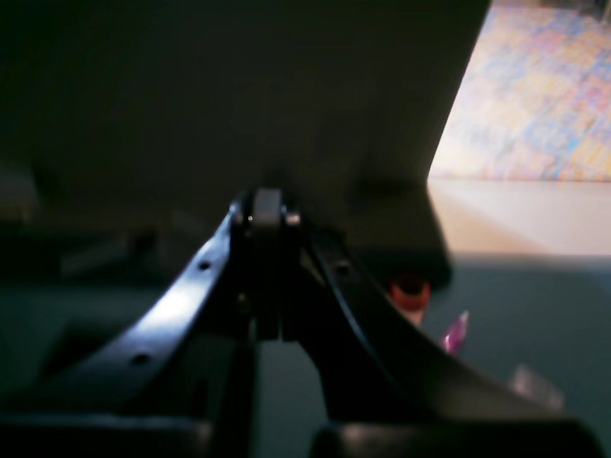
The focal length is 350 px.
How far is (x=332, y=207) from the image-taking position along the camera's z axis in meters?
0.560

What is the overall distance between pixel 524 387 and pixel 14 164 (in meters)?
0.791

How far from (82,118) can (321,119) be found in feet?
1.148

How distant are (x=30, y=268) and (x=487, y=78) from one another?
0.967 m

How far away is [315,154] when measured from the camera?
0.540 m

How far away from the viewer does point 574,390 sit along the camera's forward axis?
40.0cm

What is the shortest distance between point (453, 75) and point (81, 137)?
53.7 cm

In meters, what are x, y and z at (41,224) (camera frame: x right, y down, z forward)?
(-0.418, -0.007, 0.514)

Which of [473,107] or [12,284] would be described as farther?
[473,107]

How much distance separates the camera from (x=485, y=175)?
61.2 cm

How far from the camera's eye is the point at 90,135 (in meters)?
0.505

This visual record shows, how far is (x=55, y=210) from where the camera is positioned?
0.536 m

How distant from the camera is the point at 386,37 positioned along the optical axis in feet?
1.388

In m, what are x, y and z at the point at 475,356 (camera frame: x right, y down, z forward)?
(0.193, 0.147, 0.419)

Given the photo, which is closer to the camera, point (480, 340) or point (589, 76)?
point (480, 340)

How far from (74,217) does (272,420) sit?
0.431 meters

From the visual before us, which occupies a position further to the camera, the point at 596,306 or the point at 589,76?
the point at 589,76

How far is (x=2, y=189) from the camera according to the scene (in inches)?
21.19

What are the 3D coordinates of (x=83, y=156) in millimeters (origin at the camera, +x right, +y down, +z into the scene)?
(-358, -117, 531)

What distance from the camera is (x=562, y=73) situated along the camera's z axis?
0.851 m

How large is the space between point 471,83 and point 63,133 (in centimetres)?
82.2
